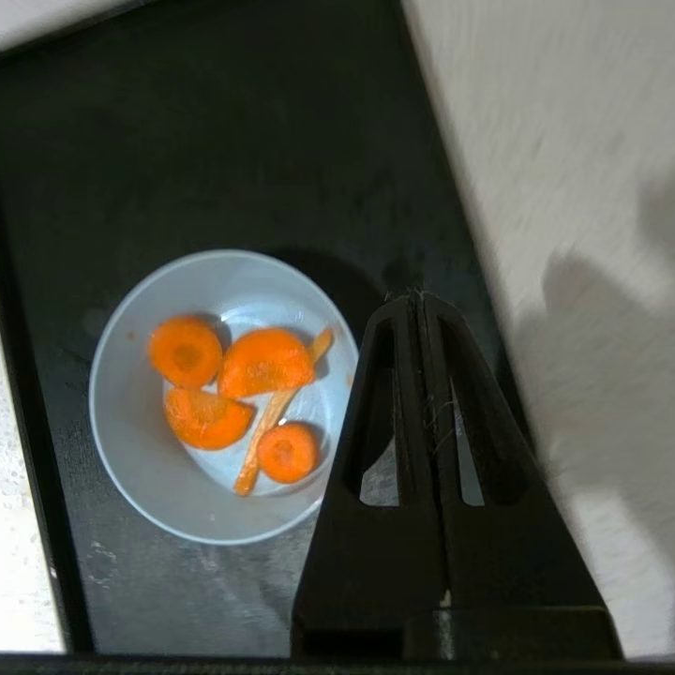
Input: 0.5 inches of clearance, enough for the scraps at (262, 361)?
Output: No
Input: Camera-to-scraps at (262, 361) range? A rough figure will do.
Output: 11 inches
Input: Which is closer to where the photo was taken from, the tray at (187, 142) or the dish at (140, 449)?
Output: The dish
